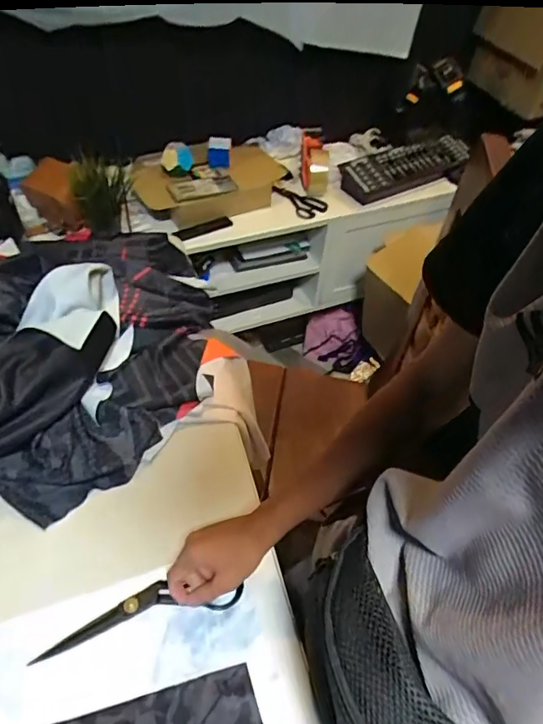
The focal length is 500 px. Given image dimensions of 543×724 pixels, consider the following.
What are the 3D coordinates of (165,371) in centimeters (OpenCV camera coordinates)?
(-16.2, 1.5, 75.9)

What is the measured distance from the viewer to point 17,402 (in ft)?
2.08

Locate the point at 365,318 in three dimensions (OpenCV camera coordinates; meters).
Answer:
(0.305, -0.142, 1.620)

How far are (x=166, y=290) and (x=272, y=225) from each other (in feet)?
1.85

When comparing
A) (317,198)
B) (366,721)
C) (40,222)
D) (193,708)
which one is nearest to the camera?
(366,721)

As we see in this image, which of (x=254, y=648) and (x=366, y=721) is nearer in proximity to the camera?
(x=366, y=721)

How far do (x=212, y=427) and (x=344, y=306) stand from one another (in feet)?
3.51

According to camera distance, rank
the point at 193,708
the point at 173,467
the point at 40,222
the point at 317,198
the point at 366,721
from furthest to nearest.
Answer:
the point at 317,198, the point at 40,222, the point at 173,467, the point at 193,708, the point at 366,721

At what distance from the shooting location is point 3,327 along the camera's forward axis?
680mm

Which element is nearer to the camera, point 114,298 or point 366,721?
point 366,721

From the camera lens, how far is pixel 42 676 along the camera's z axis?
0.54 meters

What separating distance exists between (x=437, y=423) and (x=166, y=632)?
391 millimetres

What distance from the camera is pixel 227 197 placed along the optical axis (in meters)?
1.25

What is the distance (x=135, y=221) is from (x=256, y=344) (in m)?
0.70

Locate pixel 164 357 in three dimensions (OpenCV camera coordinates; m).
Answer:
(-0.166, -0.007, 0.774)

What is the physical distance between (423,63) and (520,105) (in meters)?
0.36

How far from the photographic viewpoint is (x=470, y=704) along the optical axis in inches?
12.10

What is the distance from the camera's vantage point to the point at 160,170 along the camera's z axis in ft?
4.26

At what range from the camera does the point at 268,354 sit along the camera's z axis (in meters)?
1.84

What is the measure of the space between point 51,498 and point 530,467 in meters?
0.61

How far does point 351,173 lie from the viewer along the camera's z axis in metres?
1.38

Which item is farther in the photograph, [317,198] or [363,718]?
[317,198]

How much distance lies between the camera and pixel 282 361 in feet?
6.21
